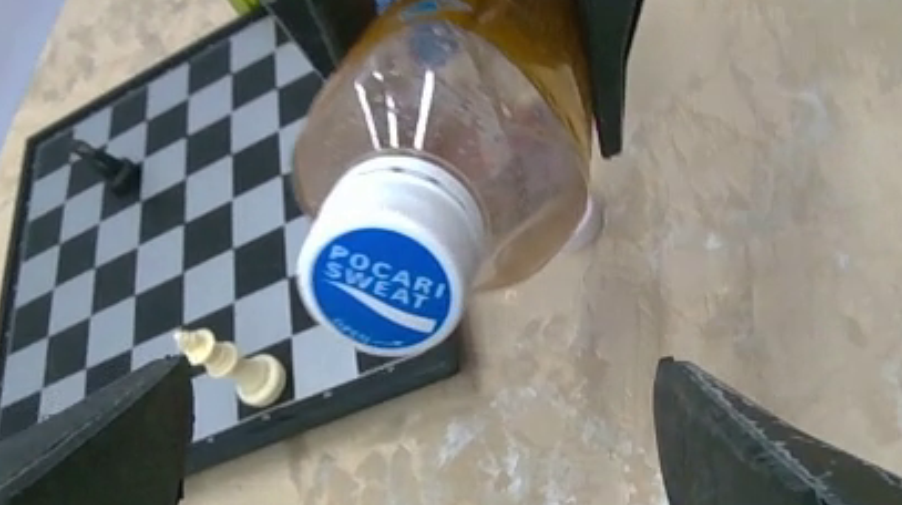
the white cap seen at [393, 249] measured width: 2.9 cm
farther one between the bottle seen at [446, 138] and the white cap seen at [393, 249]: the bottle
